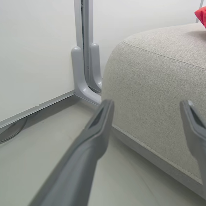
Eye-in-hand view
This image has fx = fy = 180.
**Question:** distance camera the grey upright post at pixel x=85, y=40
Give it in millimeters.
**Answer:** approx. 658 millimeters

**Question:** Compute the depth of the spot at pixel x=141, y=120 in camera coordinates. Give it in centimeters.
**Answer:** approx. 38.6 centimeters

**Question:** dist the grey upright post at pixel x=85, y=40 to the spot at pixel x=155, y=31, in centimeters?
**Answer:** approx. 32.4 centimeters

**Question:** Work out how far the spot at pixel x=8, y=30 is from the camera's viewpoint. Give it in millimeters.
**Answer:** approx. 484 millimeters

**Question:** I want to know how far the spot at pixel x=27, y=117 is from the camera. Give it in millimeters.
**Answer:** approx. 705 millimeters

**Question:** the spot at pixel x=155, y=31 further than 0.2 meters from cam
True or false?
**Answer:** true

